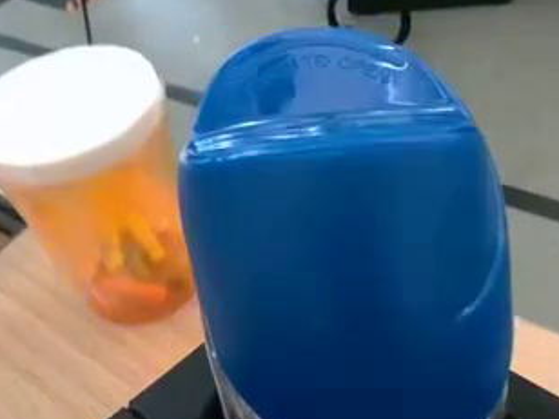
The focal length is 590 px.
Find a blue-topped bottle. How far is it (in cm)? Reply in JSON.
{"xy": [340, 269], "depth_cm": 6.5}
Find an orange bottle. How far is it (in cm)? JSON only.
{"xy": [98, 178], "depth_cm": 13.3}
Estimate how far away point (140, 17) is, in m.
2.508
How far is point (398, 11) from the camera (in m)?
2.198
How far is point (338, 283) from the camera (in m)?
0.066
